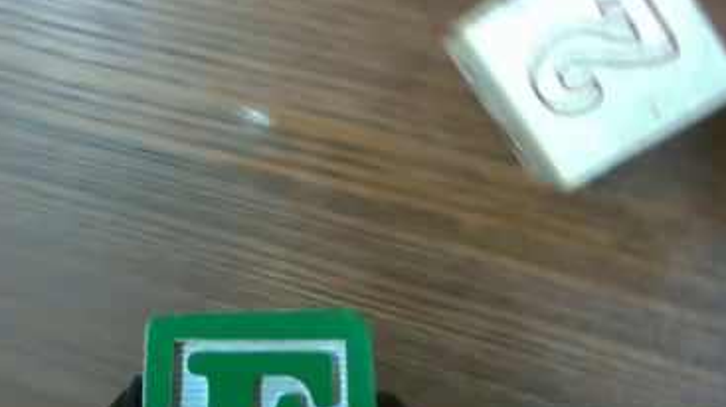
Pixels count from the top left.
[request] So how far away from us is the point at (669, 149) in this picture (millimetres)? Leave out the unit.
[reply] 131
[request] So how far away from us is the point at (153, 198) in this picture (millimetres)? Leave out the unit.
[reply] 138
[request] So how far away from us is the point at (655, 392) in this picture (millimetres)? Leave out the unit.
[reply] 139
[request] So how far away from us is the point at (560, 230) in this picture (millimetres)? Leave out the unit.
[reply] 135
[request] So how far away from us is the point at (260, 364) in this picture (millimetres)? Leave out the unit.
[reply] 86
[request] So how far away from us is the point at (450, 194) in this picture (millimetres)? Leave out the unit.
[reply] 135
